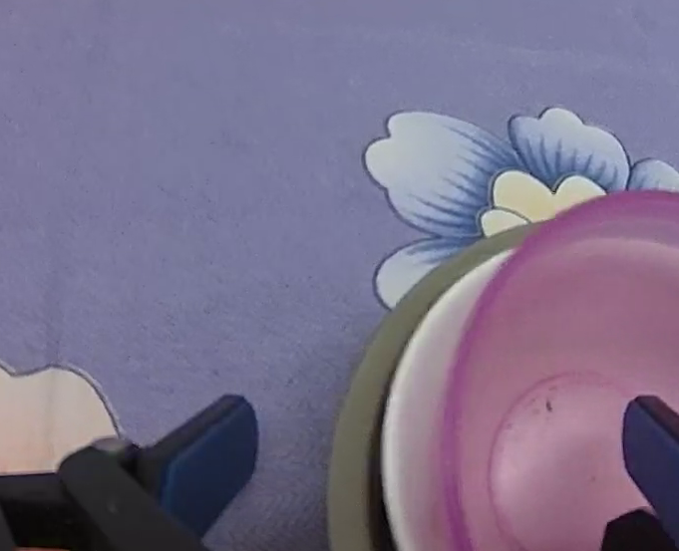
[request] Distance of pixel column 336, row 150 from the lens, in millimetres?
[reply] roughly 233 millimetres
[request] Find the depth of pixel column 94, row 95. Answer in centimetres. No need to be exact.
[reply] roughly 23 centimetres
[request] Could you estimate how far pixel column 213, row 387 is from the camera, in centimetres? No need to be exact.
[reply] roughly 18 centimetres
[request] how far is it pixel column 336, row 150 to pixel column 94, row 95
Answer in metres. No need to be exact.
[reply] roughly 0.08 metres
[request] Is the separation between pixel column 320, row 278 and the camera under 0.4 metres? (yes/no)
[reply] yes
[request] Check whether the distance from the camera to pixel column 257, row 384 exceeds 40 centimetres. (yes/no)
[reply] no
